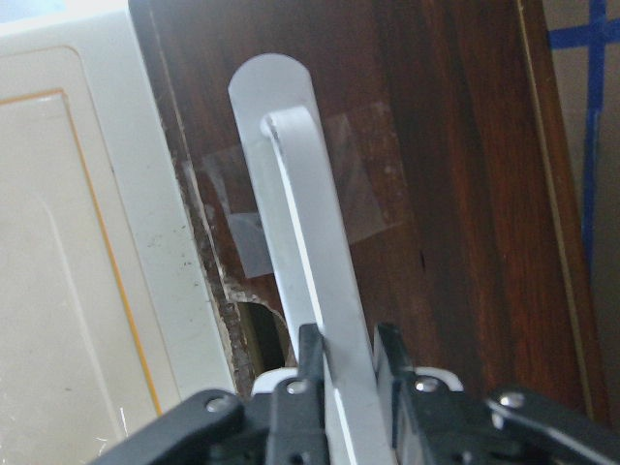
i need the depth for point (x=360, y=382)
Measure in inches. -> 5.7 in.
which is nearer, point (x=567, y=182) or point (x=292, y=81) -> Point (x=292, y=81), by the look of it.
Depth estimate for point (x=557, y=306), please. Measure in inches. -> It's 10.0 in away.
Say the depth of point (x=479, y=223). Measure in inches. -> About 9.6 in.
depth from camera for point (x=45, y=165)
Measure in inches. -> Roughly 8.3 in from the viewpoint.
